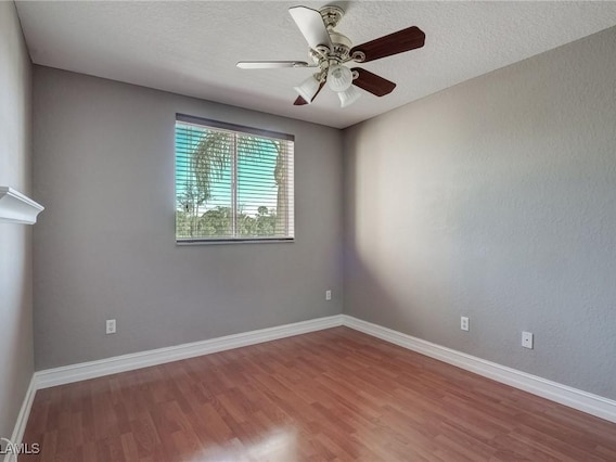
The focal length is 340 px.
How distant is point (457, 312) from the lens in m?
2.96

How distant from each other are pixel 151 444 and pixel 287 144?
300 centimetres

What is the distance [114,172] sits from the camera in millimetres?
2830

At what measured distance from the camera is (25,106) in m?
2.26

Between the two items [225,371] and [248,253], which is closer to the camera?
[225,371]

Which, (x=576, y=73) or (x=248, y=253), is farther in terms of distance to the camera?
(x=248, y=253)

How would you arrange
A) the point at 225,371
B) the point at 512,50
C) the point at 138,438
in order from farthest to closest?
the point at 225,371, the point at 512,50, the point at 138,438

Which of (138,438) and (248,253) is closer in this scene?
(138,438)

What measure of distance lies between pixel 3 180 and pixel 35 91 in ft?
4.39

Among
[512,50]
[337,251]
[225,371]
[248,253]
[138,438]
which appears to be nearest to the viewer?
[138,438]

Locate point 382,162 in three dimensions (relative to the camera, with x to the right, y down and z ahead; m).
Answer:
(0.82, -0.75, 3.70)

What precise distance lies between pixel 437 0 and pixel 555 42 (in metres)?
1.02

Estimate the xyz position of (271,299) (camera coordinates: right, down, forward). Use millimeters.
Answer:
(-394, 750, 3697)

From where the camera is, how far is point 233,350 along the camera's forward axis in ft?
11.0

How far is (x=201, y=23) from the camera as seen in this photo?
2061 mm

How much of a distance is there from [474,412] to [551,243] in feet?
4.17

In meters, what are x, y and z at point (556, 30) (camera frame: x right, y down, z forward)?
(1.56, -1.25, 2.10)

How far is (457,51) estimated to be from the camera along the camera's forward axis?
235 centimetres

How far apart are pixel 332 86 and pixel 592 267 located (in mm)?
2019

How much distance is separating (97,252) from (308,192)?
219 centimetres

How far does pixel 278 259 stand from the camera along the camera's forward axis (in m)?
3.76

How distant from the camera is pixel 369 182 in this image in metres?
3.89

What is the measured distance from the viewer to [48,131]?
258 centimetres
